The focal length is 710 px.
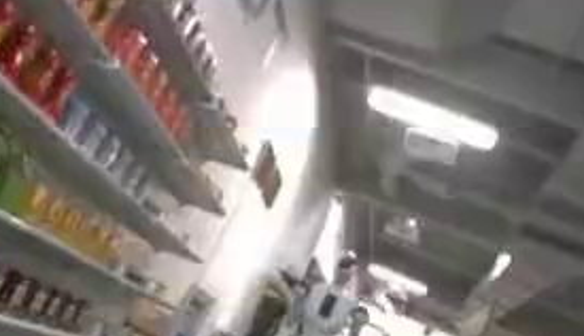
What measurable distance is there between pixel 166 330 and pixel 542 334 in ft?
18.408

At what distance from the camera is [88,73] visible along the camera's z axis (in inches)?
111.97

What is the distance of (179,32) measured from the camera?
3082mm

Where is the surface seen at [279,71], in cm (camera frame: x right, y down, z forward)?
(-10.2, -82.8, 623.6)

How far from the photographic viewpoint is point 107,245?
3385mm

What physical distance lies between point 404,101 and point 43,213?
560.5cm

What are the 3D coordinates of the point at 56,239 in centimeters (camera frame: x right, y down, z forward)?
(-88.5, 27.2, 268.9)

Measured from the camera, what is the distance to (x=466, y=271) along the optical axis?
9.086 m

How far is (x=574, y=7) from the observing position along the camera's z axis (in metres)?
5.282

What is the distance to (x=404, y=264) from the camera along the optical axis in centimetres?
938.8

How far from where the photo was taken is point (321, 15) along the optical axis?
7.010m

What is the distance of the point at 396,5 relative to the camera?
638.7 centimetres

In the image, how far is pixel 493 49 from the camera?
6.705 meters

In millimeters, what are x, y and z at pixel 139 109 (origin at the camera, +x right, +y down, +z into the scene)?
(-649, -243, 3081)
